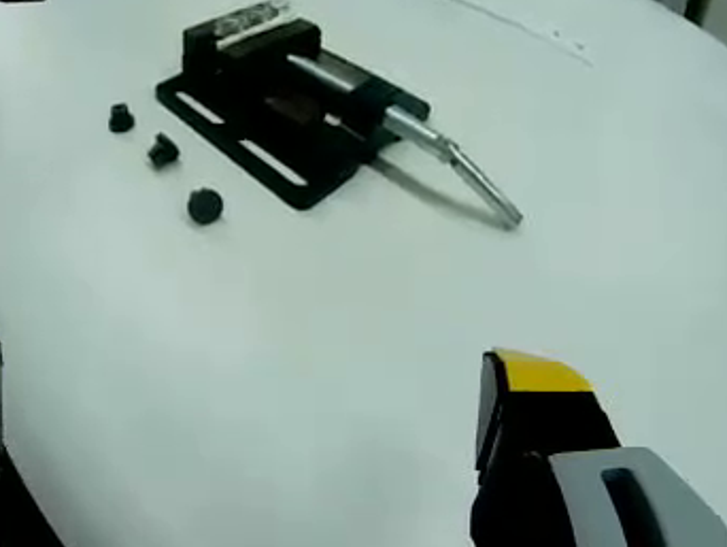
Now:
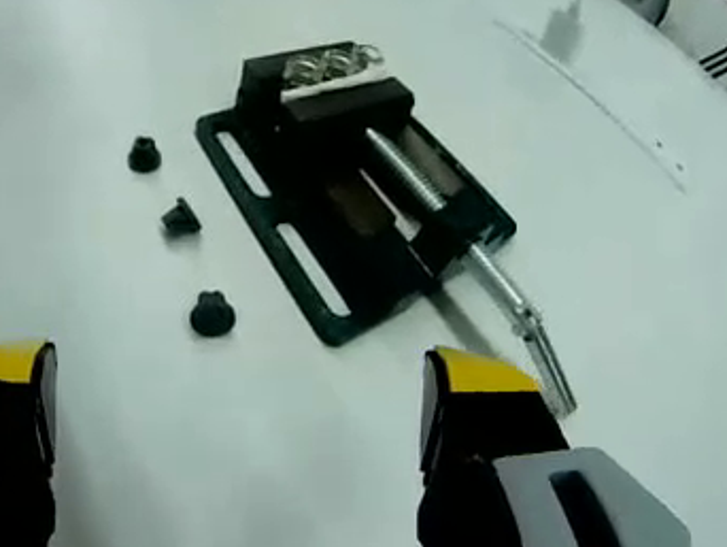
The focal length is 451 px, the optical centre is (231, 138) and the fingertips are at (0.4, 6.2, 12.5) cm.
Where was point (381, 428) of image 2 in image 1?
[357, 264]
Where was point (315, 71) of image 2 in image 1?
[238, 24]
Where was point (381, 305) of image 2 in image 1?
[332, 175]
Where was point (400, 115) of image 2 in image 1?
[313, 44]
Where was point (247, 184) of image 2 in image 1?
[205, 118]
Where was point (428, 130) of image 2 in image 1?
[338, 56]
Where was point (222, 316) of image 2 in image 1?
[212, 202]
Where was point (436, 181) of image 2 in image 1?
[349, 78]
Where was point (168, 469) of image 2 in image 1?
[199, 324]
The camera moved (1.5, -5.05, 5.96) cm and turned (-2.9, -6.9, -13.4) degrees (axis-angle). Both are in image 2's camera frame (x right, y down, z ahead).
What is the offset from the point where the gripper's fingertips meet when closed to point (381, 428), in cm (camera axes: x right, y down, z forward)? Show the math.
Match in image 1: (357, 264)
Lens distortion: too large to triangulate
Depth ≈ 14.5 cm
Right of the camera ≈ 6.0 cm
Down from the camera ≈ 11.5 cm
From the fingertips = (right, down, depth) - fingertips = (6.0, 11.5, 14.5) - (0.4, 6.2, 12.5) = (5.6, 5.3, 2.0) cm
If I closed now, would that point be between the fingertips? no
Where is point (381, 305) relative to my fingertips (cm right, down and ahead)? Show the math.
Match in image 1: (332, 175)
Lens distortion: too large to triangulate
Depth ≈ 17.6 cm
Right of the camera ≈ 6.4 cm
Down from the camera ≈ 7.1 cm
From the fingertips = (right, down, depth) - fingertips = (6.4, 7.1, 17.6) - (0.4, 6.2, 12.5) = (6.0, 0.9, 5.1) cm
If I closed now, would that point be between the fingertips? no
